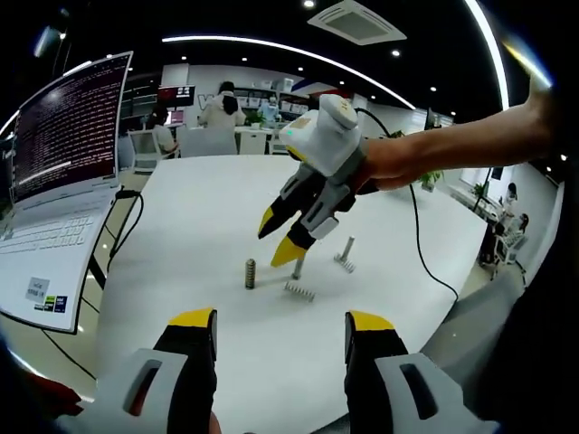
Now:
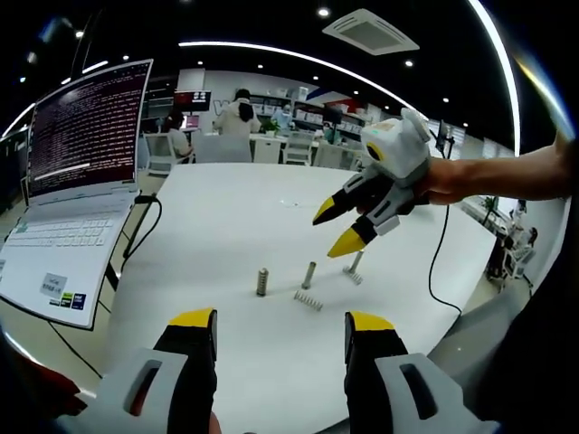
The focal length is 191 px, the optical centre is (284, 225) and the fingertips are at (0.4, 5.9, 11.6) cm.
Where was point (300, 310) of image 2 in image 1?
[291, 302]
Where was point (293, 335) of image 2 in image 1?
[286, 329]
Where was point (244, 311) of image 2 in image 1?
[236, 305]
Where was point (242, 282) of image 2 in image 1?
[229, 275]
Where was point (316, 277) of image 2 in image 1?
[306, 266]
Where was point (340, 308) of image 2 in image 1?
[334, 298]
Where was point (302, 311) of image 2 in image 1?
[294, 303]
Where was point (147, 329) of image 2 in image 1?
[138, 328]
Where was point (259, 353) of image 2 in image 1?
[252, 349]
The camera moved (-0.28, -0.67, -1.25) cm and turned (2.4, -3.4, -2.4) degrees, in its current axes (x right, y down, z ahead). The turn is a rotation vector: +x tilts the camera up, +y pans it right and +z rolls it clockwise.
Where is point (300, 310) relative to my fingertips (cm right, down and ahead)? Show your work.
Same point in image 1: (291, 302)
Lens distortion: small
Corrected for the turn = (291, 302) rotated by (-2.4, 3.4, 2.4) degrees = (299, 312)
Shift in y = 312 - 310 = 2 px, too small to triangulate
Depth by eye ≈ 29.4 cm
Right of the camera ≈ 2.7 cm
Down from the camera ≈ 14.1 cm
Offset = (right, down, depth) - fingertips = (2.7, 14.1, 29.4) - (0.4, 5.9, 11.6) = (2.3, 8.2, 17.8) cm
Between the fingers? no
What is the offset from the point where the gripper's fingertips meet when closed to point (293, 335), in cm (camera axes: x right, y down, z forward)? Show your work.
Same point in image 1: (286, 329)
Lens distortion: too large to triangulate
Depth by eye ≈ 25.1 cm
Right of the camera ≈ 1.3 cm
Down from the camera ≈ 16.4 cm
Offset = (right, down, depth) - fingertips = (1.3, 16.4, 25.1) - (0.4, 5.9, 11.6) = (0.9, 10.5, 13.5) cm
Between the fingers? no
